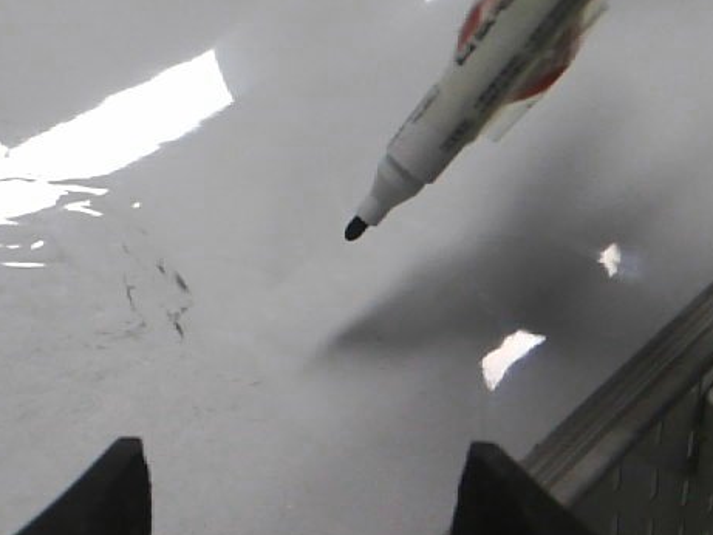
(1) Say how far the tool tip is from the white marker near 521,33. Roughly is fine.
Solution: 11 centimeters
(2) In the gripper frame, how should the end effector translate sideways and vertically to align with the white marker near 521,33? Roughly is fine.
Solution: 5 centimeters to the right; 6 centimeters up
